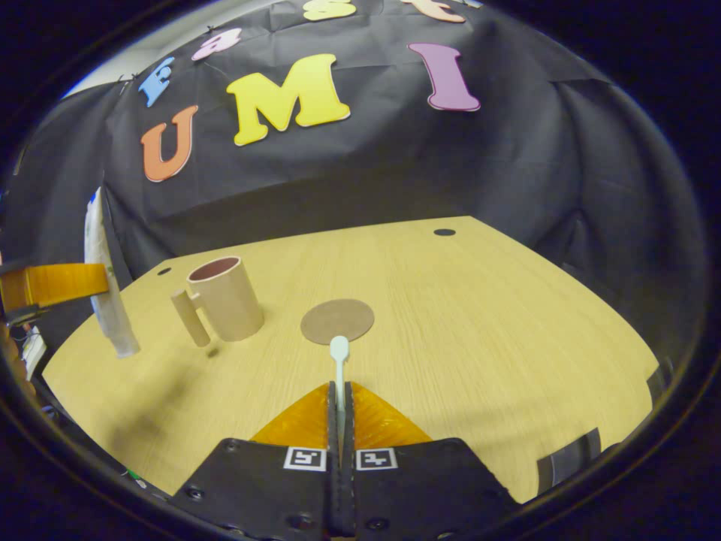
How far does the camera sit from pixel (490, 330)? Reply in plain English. It's roughly 22.1 cm from the lens.
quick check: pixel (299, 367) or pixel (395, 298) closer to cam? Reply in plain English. Pixel (299, 367), by the look of it.
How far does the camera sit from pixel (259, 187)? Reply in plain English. Around 63.0 cm.
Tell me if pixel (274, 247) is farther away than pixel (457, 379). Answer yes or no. Yes.
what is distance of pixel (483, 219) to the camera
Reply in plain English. I'd say 62.2 cm.
